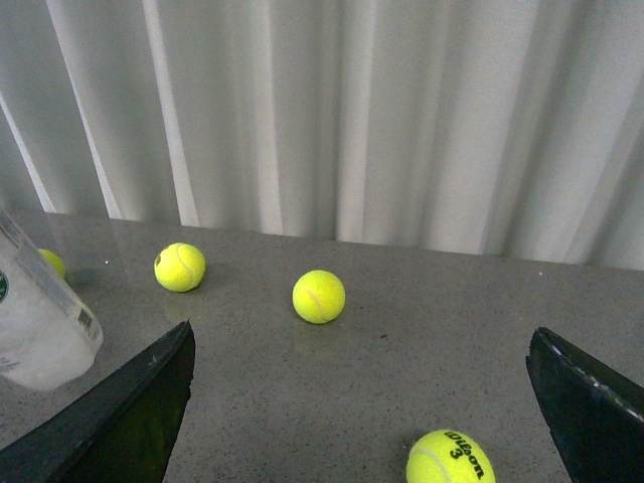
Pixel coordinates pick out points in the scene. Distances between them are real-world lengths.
- How far off is the point at (302, 292) from the point at (370, 334)? No need to be exact. Reply in plain English.
- The distance is about 4 inches.
- In this picture, how far from the camera is the point at (302, 292)? No need to be exact. Reply in plain English.
- 20 inches, roughly.
- How far is the point at (385, 45) from me, looking through this camera? No need to be exact. Reply in plain English.
- I'd say 21 inches.
- How much more distant from the viewpoint is the point at (370, 334) than the point at (312, 453)? No need to be exact. Reply in plain English.
- 5 inches, approximately.
- If you stretched a string from the point at (385, 45) straight to the point at (401, 408), how long would it be? No need to be exact. Reply in plain English.
- My estimate is 18 inches.
- Looking at this photo, is the point at (548, 404) farther from the camera than the point at (172, 288)? Write 1 for yes and 0 for no.
- 0
- For this image, determine the depth of the point at (401, 408). No need to be exact. Reply in plain English.
- About 16 inches.
